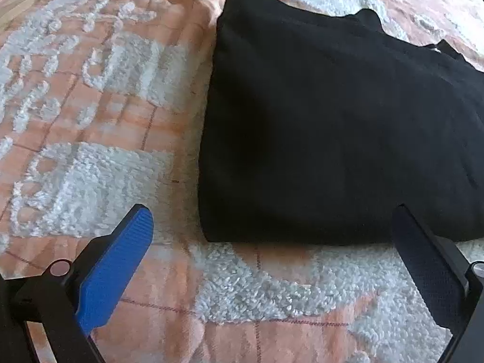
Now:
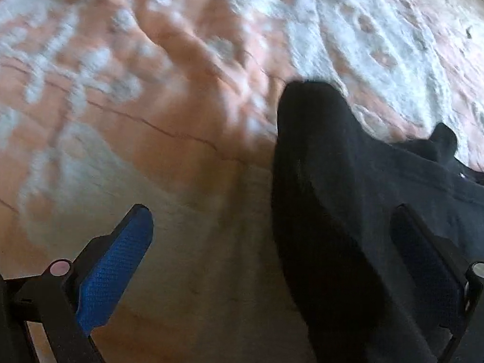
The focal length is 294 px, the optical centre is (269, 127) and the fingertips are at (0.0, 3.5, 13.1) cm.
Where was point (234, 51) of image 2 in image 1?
out of view
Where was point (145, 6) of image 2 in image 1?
out of view
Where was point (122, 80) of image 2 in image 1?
[144, 13]
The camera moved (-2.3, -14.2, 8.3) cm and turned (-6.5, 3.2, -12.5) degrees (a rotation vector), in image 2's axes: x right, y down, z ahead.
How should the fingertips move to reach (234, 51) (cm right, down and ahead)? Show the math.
Same point in image 1: out of view, so can't triangulate
Depth by eye ≈ 19.3 cm
Right of the camera ≈ -2.4 cm
Down from the camera ≈ -5.1 cm
Offset = (right, down, depth) − fingertips = (-2.4, -5.1, 19.3) − (0.0, 3.5, 13.1) = (-2.4, -8.6, 6.2) cm
Between the fingers? no
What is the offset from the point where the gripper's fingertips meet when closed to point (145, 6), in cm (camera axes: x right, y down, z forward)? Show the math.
Same point in image 1: out of view, so can't triangulate
Depth by eye ≈ 19.2 cm
Right of the camera ≈ -9.3 cm
Down from the camera ≈ -9.0 cm
Offset = (right, down, depth) − fingertips = (-9.3, -9.0, 19.2) − (0.0, 3.5, 13.1) = (-9.3, -12.5, 6.1) cm
Between the fingers? no
